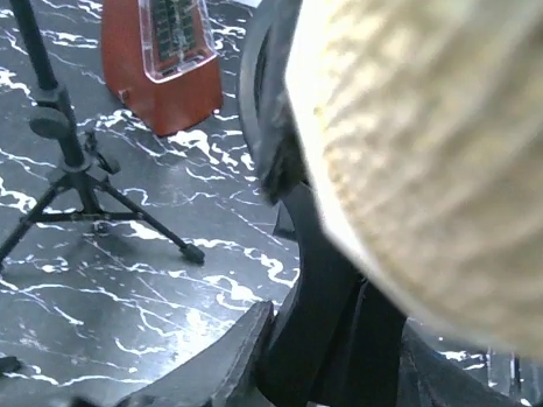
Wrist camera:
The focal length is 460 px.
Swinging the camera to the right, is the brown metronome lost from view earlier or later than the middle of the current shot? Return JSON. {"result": "earlier"}
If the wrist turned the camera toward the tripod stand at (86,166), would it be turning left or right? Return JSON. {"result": "left"}
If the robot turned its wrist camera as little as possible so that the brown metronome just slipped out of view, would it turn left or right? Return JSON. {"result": "right"}
